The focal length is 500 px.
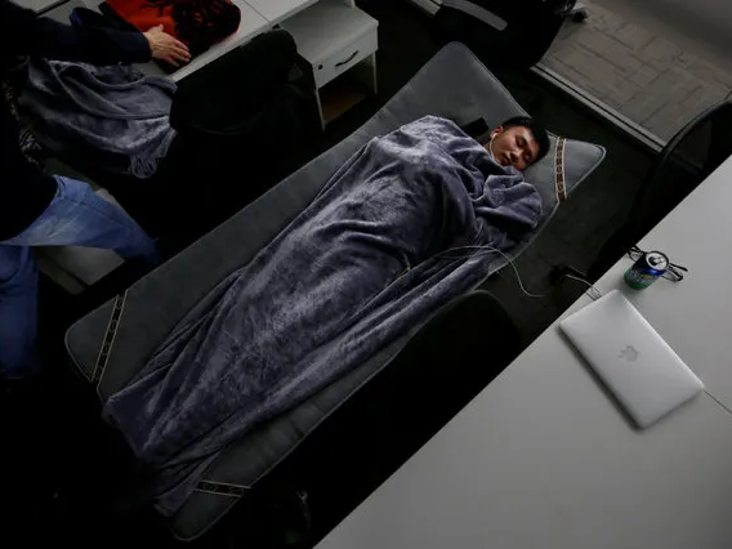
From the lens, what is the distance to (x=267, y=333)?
4.77 feet

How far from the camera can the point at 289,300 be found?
1.51 meters

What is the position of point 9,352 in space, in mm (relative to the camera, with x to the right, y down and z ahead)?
(-1277, 279, 1770)

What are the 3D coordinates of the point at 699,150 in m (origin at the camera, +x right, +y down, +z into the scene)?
(0.89, -0.33, 1.37)

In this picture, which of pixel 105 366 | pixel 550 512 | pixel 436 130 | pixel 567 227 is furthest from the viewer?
pixel 567 227

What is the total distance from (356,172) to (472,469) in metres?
1.08

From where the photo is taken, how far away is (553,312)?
2016mm

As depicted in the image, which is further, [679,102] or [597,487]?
[679,102]

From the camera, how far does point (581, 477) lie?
114 cm

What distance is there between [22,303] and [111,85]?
31.6 inches

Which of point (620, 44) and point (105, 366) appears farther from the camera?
point (620, 44)

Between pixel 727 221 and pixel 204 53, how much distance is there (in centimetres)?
174

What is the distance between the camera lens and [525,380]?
4.03 ft

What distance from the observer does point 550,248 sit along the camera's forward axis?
2.14 m

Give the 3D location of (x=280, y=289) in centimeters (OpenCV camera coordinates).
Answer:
(-26, 5, 153)

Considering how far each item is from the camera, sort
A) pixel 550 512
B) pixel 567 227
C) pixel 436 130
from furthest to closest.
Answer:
pixel 567 227, pixel 436 130, pixel 550 512

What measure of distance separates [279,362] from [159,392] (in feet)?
1.14

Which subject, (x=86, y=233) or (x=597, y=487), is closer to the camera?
(x=597, y=487)

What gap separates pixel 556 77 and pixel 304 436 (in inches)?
81.7

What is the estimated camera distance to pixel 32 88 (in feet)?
5.16

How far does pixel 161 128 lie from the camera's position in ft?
5.65

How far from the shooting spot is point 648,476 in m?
1.13

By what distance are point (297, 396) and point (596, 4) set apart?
2407 millimetres
